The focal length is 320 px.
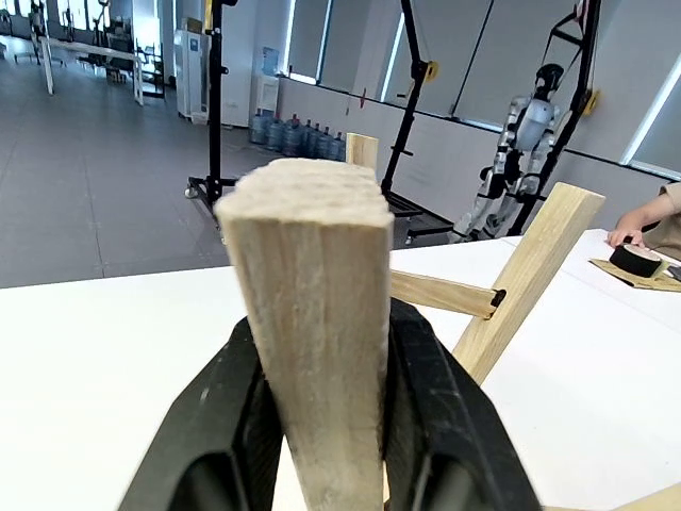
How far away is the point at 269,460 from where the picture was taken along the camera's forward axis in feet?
0.215

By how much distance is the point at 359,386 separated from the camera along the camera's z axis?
63 millimetres

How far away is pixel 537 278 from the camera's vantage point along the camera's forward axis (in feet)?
0.528

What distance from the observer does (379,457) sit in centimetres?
7.5

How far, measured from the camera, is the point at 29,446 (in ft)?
0.744

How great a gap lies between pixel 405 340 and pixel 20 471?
0.298 meters

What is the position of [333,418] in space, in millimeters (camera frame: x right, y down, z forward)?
(-2, 30, 70)

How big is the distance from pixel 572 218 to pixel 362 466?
0.469 ft

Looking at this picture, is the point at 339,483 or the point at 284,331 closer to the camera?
the point at 284,331

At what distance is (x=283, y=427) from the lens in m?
0.073

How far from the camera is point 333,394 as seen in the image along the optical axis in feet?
0.214

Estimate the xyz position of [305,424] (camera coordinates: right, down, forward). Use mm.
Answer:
(-8, 32, 71)

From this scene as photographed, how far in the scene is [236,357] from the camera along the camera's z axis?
6.5 centimetres

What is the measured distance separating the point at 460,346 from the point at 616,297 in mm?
686

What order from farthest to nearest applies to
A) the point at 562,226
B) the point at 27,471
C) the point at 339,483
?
the point at 27,471
the point at 562,226
the point at 339,483

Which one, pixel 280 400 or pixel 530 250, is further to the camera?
pixel 530 250

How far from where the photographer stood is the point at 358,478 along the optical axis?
3.21 inches

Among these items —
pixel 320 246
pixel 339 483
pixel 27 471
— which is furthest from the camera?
pixel 27 471

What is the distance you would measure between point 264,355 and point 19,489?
0.273 meters

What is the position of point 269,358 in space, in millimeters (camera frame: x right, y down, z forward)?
(-14, 15, 61)

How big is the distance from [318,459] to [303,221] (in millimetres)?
60

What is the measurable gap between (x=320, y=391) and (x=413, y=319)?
0.025 m

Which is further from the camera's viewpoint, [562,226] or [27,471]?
[27,471]
